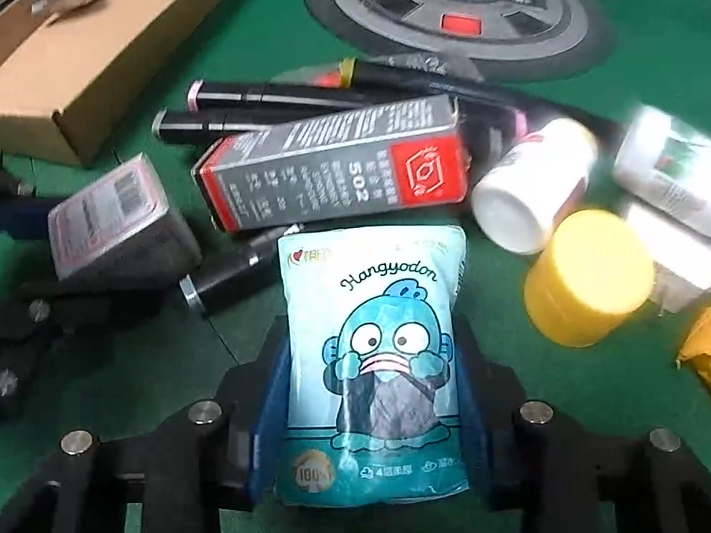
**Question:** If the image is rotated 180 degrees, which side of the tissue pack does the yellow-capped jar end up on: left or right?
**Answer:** left

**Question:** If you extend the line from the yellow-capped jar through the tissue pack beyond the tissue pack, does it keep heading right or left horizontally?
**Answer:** left

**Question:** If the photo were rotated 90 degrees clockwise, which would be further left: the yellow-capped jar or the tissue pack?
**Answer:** the tissue pack

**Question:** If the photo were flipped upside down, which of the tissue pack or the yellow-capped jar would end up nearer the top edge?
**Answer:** the tissue pack

